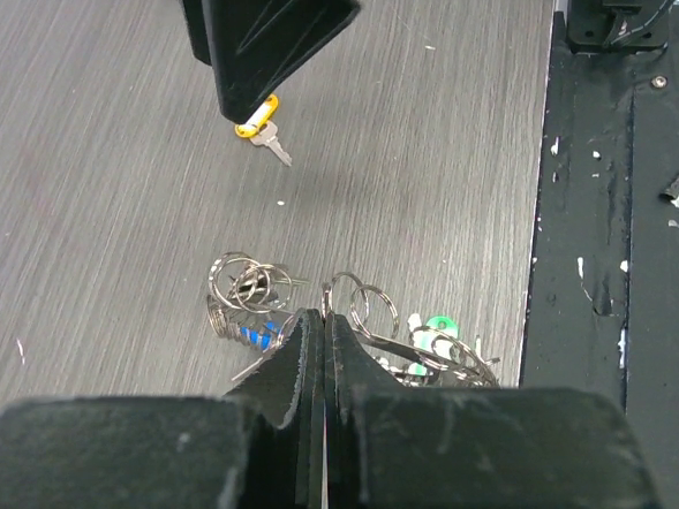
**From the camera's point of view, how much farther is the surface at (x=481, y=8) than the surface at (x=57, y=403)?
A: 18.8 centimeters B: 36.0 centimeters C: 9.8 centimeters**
B

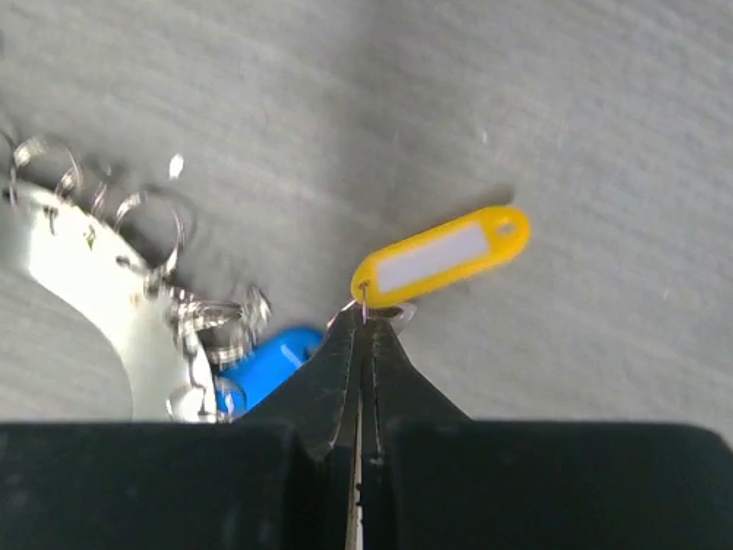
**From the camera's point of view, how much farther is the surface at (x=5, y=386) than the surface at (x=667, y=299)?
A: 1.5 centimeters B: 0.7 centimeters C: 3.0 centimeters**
C

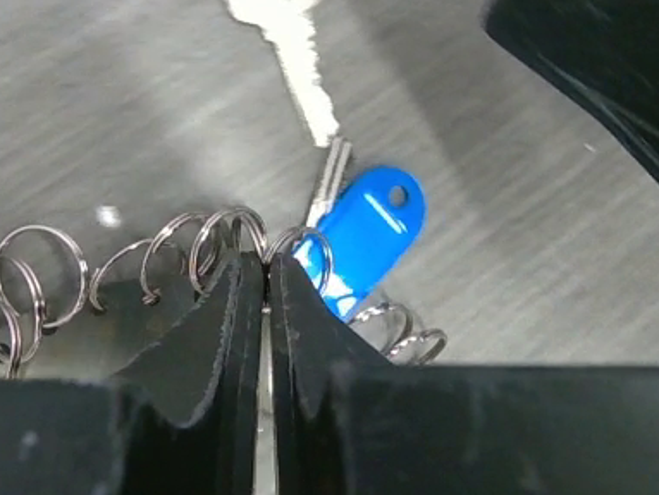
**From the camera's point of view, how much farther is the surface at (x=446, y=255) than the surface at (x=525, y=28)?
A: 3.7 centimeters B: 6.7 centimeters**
B

